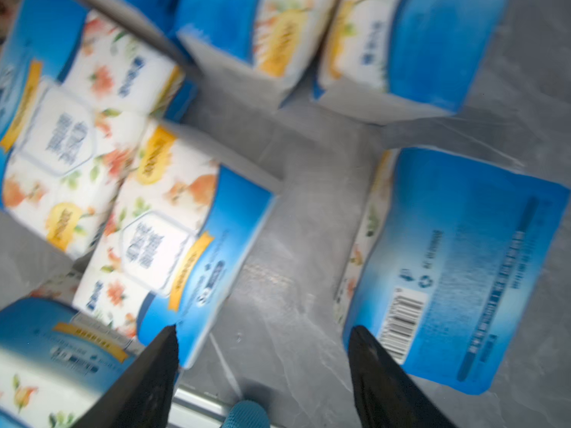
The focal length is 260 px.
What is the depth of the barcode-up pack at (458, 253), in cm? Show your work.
Actual size: about 12.7 cm
Endpoints: (418, 377), (488, 164)
Apparent size = sqrt((488 - 418)^2 + (377 - 164)^2) = 224 px
Depth = focal length * actual size / apparent size = 260 * 12.7 / 224 = 14.7 cm
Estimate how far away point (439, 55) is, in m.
0.12
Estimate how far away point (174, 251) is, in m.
0.16
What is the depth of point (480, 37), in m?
0.12
